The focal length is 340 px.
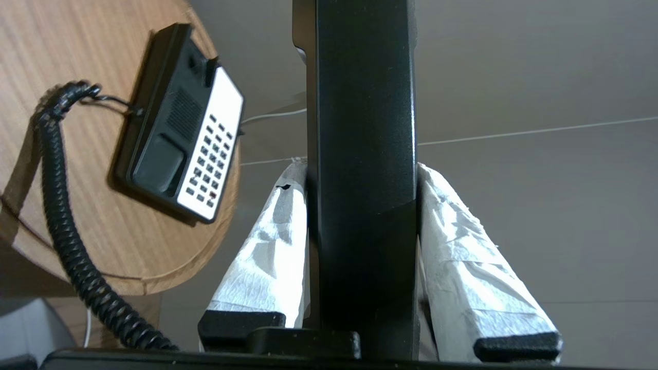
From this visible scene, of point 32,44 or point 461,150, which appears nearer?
point 32,44

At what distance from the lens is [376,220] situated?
11.5cm

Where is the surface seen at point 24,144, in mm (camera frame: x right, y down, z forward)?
(-242, -36, 263)

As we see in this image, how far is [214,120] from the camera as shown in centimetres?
44.9

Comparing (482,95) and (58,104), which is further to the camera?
(482,95)

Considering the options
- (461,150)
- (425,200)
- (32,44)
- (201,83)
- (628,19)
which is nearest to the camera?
(425,200)

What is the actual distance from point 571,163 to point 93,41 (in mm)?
1131

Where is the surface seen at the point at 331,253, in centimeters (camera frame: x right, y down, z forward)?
(0.0, 2.2, 11.4)

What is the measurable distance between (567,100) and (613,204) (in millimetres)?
309

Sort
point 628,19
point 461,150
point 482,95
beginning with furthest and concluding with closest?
point 461,150 > point 482,95 > point 628,19

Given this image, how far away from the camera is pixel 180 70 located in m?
0.383

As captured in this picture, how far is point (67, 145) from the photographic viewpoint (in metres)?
0.296

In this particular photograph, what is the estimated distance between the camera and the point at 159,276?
15.37 inches

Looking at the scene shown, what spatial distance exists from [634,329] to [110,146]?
1.123 metres

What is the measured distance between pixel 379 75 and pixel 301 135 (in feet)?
3.268

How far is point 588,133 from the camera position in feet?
3.213

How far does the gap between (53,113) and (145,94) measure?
0.106 meters

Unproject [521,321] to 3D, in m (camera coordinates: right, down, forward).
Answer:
(0.042, 0.029, 0.073)

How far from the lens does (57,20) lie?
297 mm

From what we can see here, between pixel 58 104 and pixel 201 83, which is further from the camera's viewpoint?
pixel 201 83

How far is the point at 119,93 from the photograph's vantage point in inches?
14.09

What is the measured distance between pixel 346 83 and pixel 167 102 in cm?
31.6

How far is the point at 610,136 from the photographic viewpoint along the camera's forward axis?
962mm
